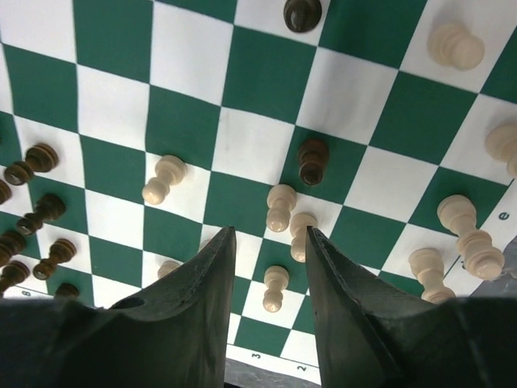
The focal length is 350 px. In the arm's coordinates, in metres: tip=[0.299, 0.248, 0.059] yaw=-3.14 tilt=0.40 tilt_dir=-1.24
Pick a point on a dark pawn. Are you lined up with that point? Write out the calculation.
Dark pawn: at (41, 159)
Where the gripper would land: (278, 199)
Offset right in the image ≈ -0.132 m
Offset up in the image ≈ 0.013 m
Image right, in the arm's axes = (cos(yaw), sin(yaw)) = (cos(-3.14), sin(-3.14)) = (-1.000, -0.002)
Image up, in the arm's axes = (-sin(yaw), cos(yaw)) = (0.002, -1.000)
Move = offset right × image right + offset up × image up = -0.132 × (-1.000, -0.002) + 0.013 × (0.002, -1.000) = (0.132, -0.013) m
Goal = tip + move = (0.299, 0.248) + (0.132, -0.013) = (0.431, 0.235) m
Distance to move = √(0.132² + (-0.013)²) = 0.133 m
Lined up (within 0.02 m)? 0.133 ≥ 0.02, so no
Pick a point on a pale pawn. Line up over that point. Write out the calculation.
Pale pawn: at (170, 167)
Where the gripper would land: (278, 199)
Offset right in the image ≈ -0.058 m
Offset up in the image ≈ 0.012 m
Image right, in the arm's axes = (cos(yaw), sin(yaw)) = (cos(-3.14), sin(-3.14)) = (-1.000, -0.002)
Image up, in the arm's axes = (-sin(yaw), cos(yaw)) = (0.002, -1.000)
Move = offset right × image right + offset up × image up = -0.058 × (-1.000, -0.002) + 0.012 × (0.002, -1.000) = (0.058, -0.012) m
Goal = tip + move = (0.299, 0.248) + (0.058, -0.012) = (0.357, 0.236) m
Distance to move = √(0.058² + (-0.012)²) = 0.059 m
Lined up to begin with (within 0.02 m)? 0.059 ≥ 0.02, so no
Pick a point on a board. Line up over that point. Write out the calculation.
Board: at (127, 81)
Where the gripper would land: (278, 199)
Offset right in the image ≈ -0.076 m
Offset up in the image ≈ 0.054 m
Image right, in the arm's axes = (cos(yaw), sin(yaw)) = (cos(-3.14), sin(-3.14)) = (-1.000, -0.002)
Image up, in the arm's axes = (-sin(yaw), cos(yaw)) = (0.002, -1.000)
Move = offset right × image right + offset up × image up = -0.076 × (-1.000, -0.002) + 0.054 × (0.002, -1.000) = (0.076, -0.054) m
Goal = tip + move = (0.299, 0.248) + (0.076, -0.054) = (0.375, 0.194) m
Distance to move = √(0.076² + (-0.054)²) = 0.093 m
Lined up to begin with (within 0.02 m)? 0.093 ≥ 0.02, so no
